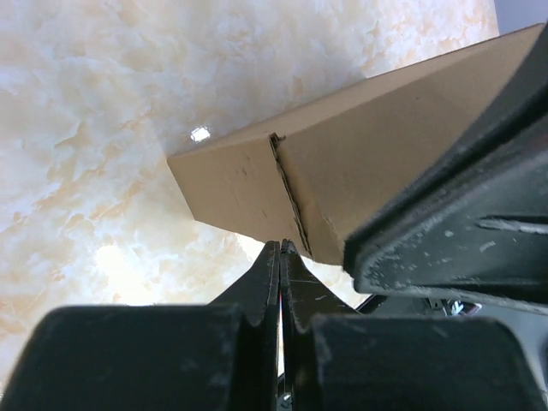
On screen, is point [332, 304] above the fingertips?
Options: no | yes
no
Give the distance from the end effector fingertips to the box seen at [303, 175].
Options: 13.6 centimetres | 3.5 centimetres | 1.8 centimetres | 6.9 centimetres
3.5 centimetres
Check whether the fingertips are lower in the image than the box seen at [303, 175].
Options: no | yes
yes
